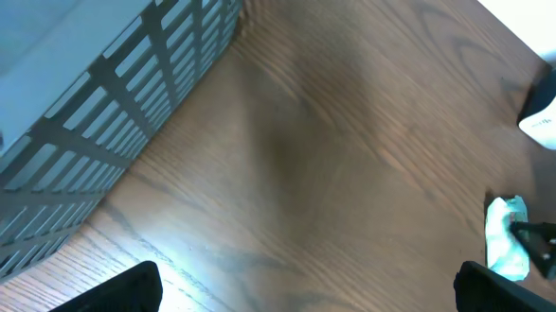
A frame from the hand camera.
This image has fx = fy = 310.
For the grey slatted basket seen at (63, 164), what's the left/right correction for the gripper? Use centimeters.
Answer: 14cm to the left
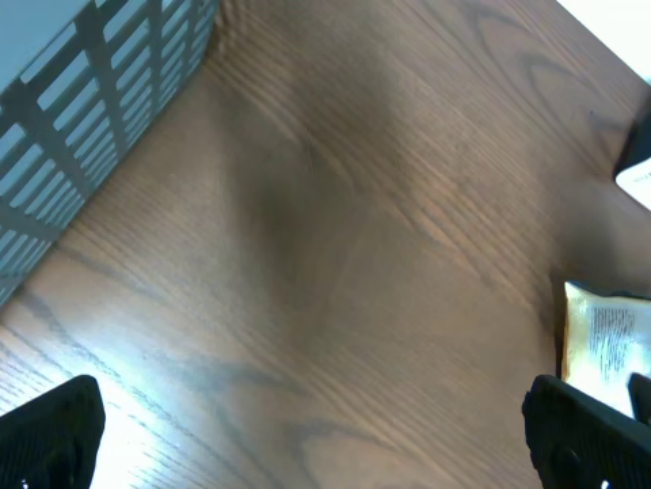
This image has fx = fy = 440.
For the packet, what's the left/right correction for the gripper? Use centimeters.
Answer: 31cm to the right
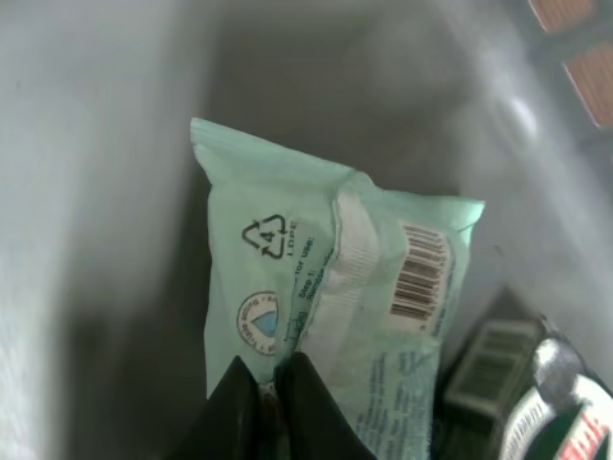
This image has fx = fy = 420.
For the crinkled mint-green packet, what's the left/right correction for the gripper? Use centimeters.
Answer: 2cm to the right
